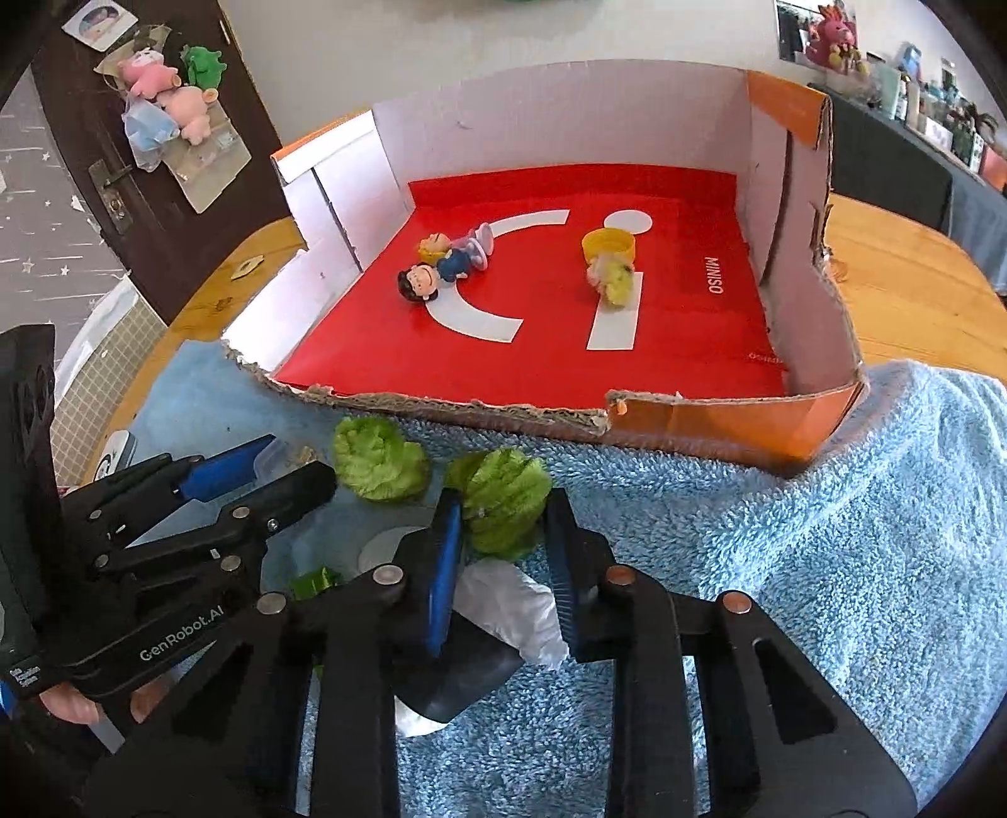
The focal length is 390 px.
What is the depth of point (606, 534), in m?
0.112
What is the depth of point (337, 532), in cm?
14.3
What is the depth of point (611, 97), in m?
0.185
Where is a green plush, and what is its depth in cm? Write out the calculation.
Position in the image: (382, 467)
Edge pixels: (381, 418), (381, 501)
Span in pixels = 501 − 418 = 83 px
Actual span ≈ 2.7 cm
Depth = focal length × actual span ÷ span in pixels = 390 × 2.7 ÷ 83 = 12.7 cm
